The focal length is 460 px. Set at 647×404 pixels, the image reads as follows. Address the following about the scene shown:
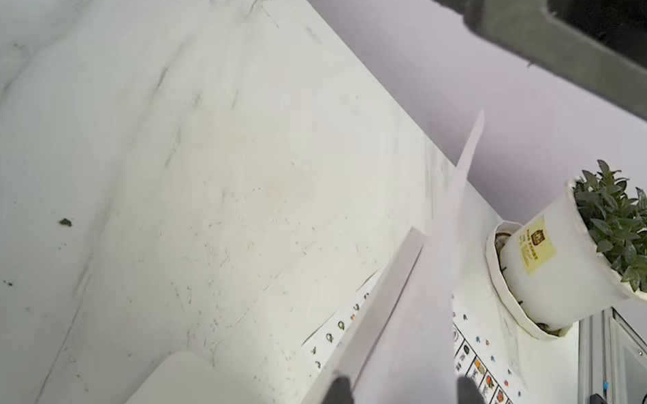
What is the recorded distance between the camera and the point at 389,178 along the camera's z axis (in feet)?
1.931

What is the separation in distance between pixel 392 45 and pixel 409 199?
27.1 cm

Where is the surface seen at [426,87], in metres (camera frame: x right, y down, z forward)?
(0.172, -0.178, 0.726)

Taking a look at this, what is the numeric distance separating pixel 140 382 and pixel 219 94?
0.873 ft

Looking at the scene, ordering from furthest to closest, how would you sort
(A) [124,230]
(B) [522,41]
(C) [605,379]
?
1. (C) [605,379]
2. (A) [124,230]
3. (B) [522,41]

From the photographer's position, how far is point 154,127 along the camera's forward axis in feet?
1.430

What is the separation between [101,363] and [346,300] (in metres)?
0.204

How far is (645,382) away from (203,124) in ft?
2.470

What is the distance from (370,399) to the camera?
0.104m

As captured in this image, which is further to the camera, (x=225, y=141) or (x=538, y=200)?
(x=538, y=200)

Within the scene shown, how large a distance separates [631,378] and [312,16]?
2.360 ft

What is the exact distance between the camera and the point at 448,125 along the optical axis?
0.738 m

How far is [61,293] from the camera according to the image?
1.114ft

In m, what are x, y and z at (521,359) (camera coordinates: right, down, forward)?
(0.245, 0.180, 0.553)

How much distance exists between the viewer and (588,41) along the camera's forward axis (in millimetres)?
87

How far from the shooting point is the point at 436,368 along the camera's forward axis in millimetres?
94

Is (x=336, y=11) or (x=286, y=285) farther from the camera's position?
(x=336, y=11)

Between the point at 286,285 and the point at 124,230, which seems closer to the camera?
the point at 124,230

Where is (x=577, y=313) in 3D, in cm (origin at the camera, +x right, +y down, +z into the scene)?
(33.0, 13.6, 56.2)

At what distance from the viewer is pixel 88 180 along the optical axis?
15.08 inches

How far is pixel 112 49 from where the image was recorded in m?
0.452

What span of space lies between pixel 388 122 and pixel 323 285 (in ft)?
0.934

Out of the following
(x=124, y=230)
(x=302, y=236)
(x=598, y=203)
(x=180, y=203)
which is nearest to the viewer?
(x=124, y=230)
